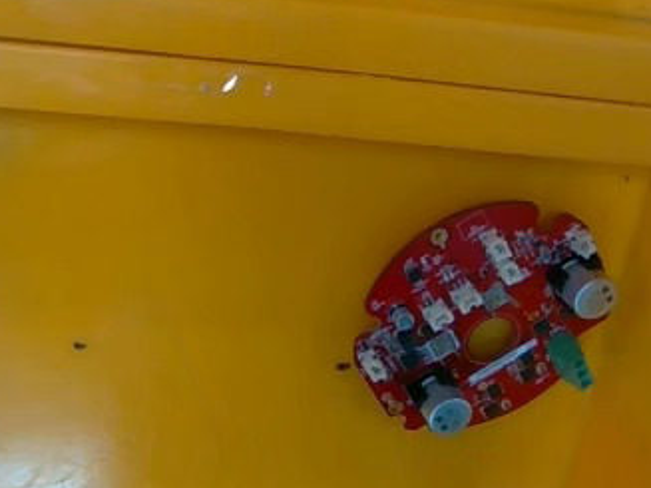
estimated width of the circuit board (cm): 8.7
